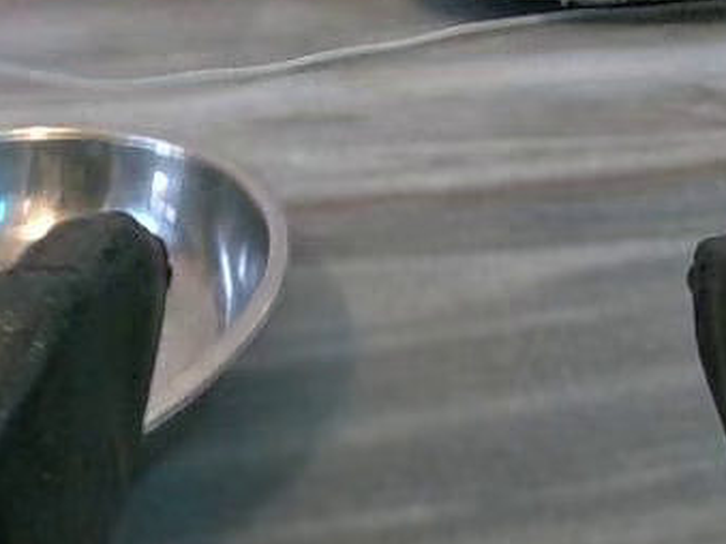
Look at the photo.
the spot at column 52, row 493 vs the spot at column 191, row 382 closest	the spot at column 52, row 493
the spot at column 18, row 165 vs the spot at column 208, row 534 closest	the spot at column 208, row 534
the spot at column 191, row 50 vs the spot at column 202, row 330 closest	the spot at column 202, row 330
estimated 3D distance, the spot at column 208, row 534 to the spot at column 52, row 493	10 cm
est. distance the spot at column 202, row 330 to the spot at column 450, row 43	26 cm
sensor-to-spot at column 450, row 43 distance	42 cm
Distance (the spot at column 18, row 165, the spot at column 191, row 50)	19 cm
